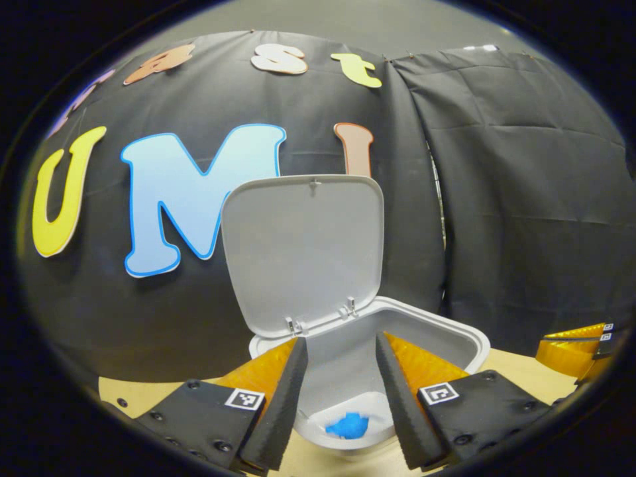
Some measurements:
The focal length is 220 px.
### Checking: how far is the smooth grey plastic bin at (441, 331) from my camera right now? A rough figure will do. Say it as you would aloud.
One hundred eighty-six millimetres.

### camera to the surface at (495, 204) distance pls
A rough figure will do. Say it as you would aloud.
Four hundred ninety-two millimetres.

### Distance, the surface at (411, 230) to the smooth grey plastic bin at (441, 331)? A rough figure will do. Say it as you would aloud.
Five hundred thirty-one millimetres.

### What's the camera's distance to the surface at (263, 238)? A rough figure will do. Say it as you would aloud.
Two hundred fourteen millimetres.

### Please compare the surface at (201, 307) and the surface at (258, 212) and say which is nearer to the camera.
The surface at (258, 212).

